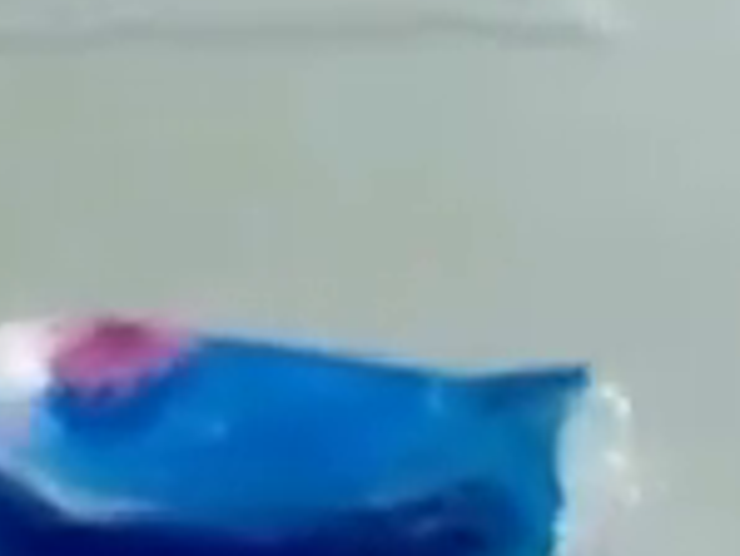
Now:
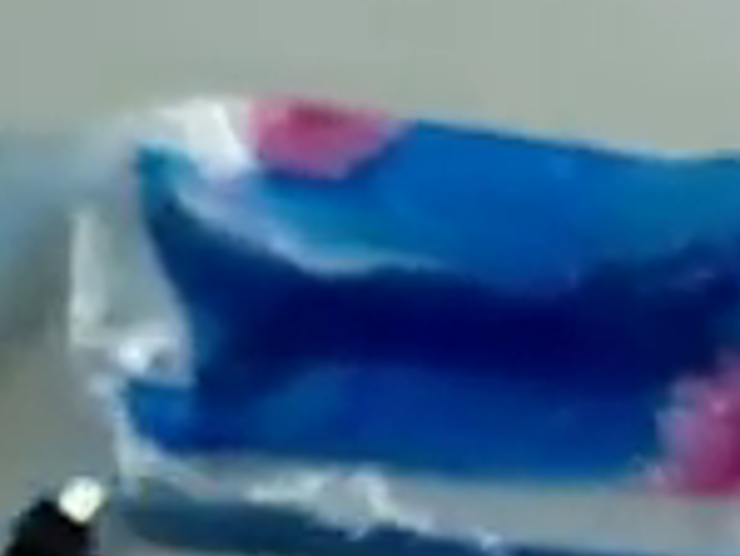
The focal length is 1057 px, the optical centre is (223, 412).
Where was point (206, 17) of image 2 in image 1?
out of view
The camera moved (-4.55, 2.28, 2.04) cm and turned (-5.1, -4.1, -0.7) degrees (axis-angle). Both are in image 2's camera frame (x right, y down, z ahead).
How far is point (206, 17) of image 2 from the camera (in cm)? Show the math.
Same point in image 1: out of view, so can't triangulate
Estimated depth ~ 29.5 cm
